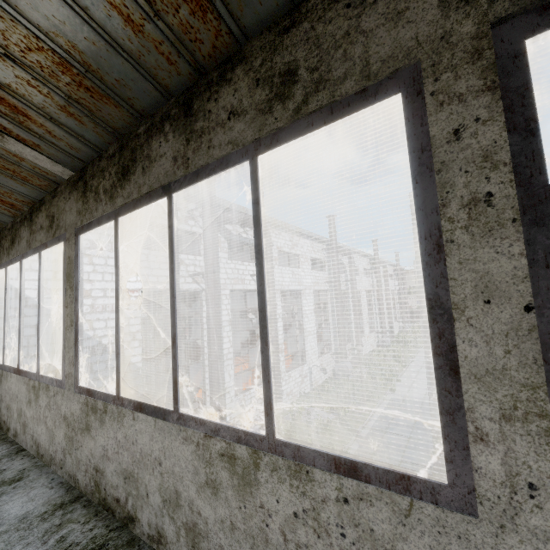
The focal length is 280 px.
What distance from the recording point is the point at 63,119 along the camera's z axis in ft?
6.99

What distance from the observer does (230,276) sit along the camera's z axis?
13641 mm

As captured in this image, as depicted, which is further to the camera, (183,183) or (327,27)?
(183,183)

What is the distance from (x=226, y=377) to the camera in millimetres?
12672

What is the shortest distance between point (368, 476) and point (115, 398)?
6.27 ft

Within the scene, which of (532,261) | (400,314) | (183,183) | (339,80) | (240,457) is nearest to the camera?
(532,261)

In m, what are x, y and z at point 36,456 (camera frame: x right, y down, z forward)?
(-2.58, 1.97, 2.98)

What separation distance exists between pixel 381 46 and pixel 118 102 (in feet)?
5.84

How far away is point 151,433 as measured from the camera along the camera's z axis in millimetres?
1812

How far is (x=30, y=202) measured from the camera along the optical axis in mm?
3402

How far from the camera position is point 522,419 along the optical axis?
2.61 feet

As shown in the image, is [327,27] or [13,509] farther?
[13,509]

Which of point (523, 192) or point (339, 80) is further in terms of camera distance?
point (339, 80)

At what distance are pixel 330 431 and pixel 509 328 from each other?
1367 cm

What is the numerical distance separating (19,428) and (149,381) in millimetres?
21591

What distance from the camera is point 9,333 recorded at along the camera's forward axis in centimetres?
687

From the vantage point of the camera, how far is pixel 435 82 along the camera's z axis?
0.96 m

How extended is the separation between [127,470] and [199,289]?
10.3 metres

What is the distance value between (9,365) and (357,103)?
16.8ft

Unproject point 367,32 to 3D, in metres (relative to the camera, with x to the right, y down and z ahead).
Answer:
(0.37, -0.98, 1.10)

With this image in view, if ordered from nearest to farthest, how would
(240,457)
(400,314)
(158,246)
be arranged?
(240,457) → (158,246) → (400,314)

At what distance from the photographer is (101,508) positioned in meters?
2.14

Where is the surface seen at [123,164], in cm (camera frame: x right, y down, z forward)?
(-120, -88, 218)
